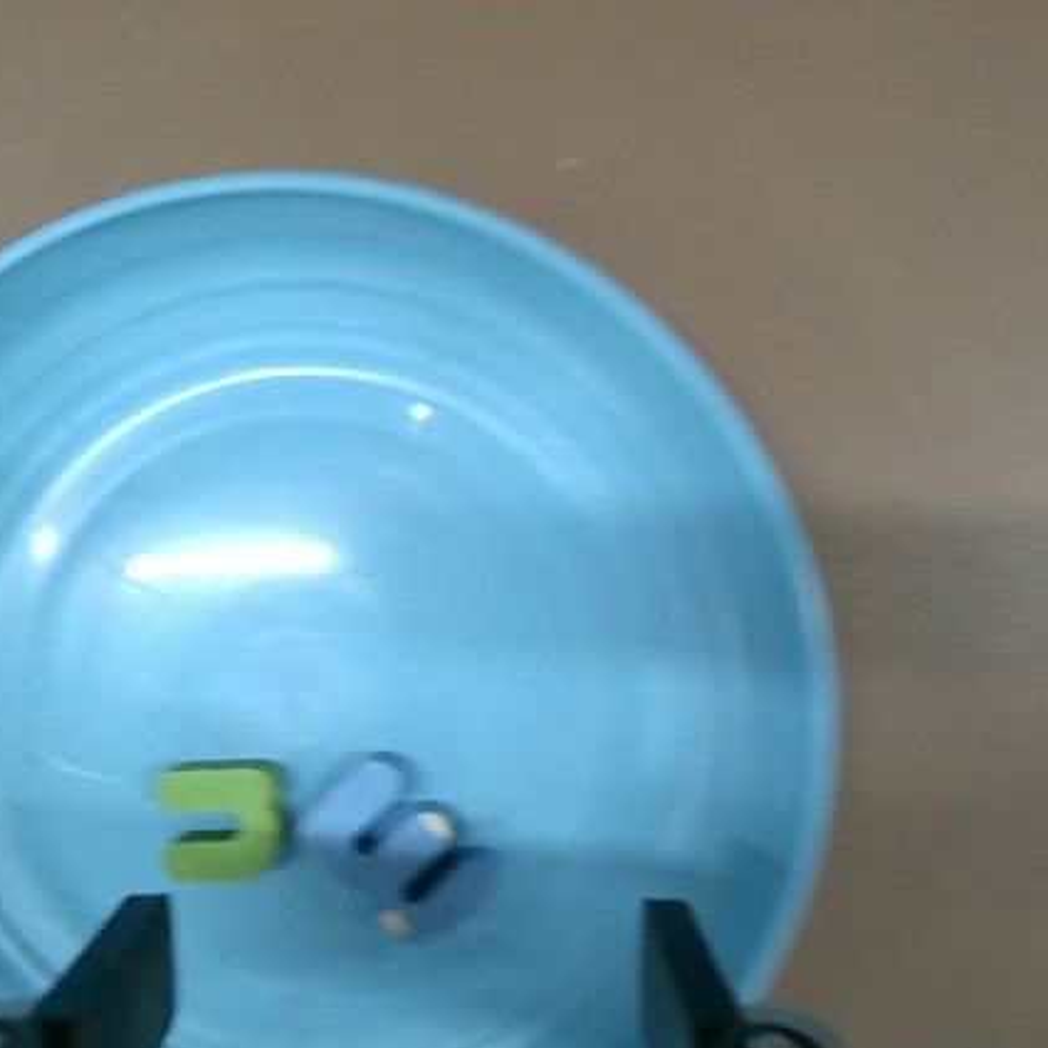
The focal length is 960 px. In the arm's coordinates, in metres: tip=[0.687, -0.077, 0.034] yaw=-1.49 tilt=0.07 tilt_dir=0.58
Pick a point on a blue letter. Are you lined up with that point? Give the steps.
Blue letter: pixel (401, 849)
Spot straight below the gripper: (417, 914)
Error right in the picture ≈ -0.003 m
Error up in the picture ≈ 0.013 m
Picture right, in the arm's axes = (cos(yaw), sin(yaw)) = (cos(-1.49), sin(-1.49)) = (0.081, -0.997)
Picture up, in the arm's axes = (-sin(yaw), cos(yaw)) = (0.997, 0.081)
Move = error right · picture right + error up · picture up = -0.003 · (0.081, -0.997) + 0.013 · (0.997, 0.081) = (0.013, 0.004) m
New position = tip + move = (0.687, -0.077) + (0.013, 0.004) = (0.700, -0.073) m
Distance to move = √(0.013² + 0.004²) = 0.014 m
Lined up (within 0.02 m)? 0.014 < 0.02, so yes
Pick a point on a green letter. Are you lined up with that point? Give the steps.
Green letter: pixel (223, 824)
Spot straight below the gripper: (417, 914)
Error right in the picture ≈ -0.040 m
Error up in the picture ≈ 0.017 m
Picture right, in the arm's axes = (cos(yaw), sin(yaw)) = (cos(-1.49), sin(-1.49)) = (0.081, -0.997)
Picture up, in the arm's axes = (-sin(yaw), cos(yaw)) = (0.997, 0.081)
Move = error right · picture right + error up · picture up = -0.040 · (0.081, -0.997) + 0.017 · (0.997, 0.081) = (0.014, 0.041) m
New position = tip + move = (0.687, -0.077) + (0.014, 0.041) = (0.701, -0.036) m
Distance to move = √(0.014² + 0.041²) = 0.043 m
Lined up (within 0.02 m)? 0.043 ≥ 0.02, so no
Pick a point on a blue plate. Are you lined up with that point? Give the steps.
Blue plate: pixel (287, 446)
Spot straight below the gripper: (417, 914)
Error right in the picture ≈ -0.024 m
Error up in the picture ≈ 0.093 m
Picture right, in the arm's axes = (cos(yaw), sin(yaw)) = (cos(-1.49), sin(-1.49)) = (0.081, -0.997)
Picture up, in the arm's axes = (-sin(yaw), cos(yaw)) = (0.997, 0.081)
Move = error right · picture right + error up · picture up = -0.024 · (0.081, -0.997) + 0.093 · (0.997, 0.081) = (0.091, 0.031) m
New position = tip + move = (0.687, -0.077) + (0.091, 0.031) = (0.778, -0.046) m
Distance to move = √(0.091² + 0.031²) = 0.096 m
Lined up (within 0.02 m)? 0.096 ≥ 0.02, so no
